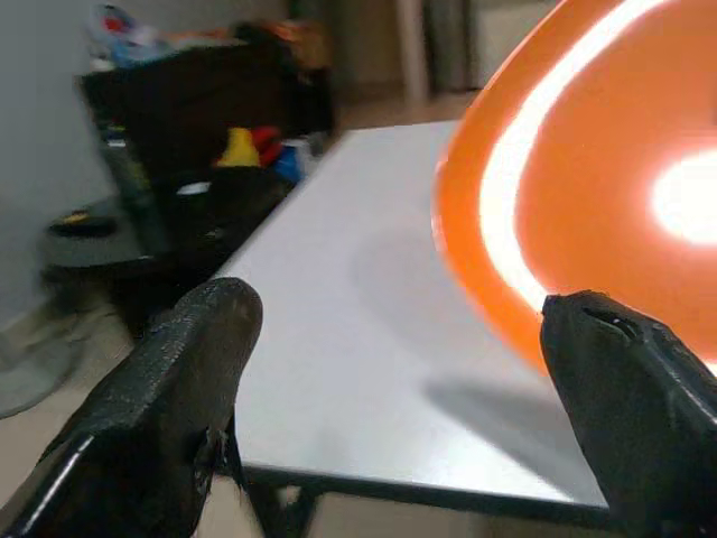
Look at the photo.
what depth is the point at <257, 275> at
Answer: Roughly 0.419 metres.
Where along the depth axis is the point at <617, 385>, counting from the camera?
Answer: About 0.074 metres from the camera.
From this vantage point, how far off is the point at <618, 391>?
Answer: 0.074 metres or so.
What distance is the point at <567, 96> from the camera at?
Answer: Close to 0.232 metres.
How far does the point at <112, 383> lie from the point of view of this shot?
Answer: Its depth is about 0.063 metres.
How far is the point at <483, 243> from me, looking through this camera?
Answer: Roughly 0.232 metres.
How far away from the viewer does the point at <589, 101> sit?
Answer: Roughly 0.224 metres from the viewpoint.
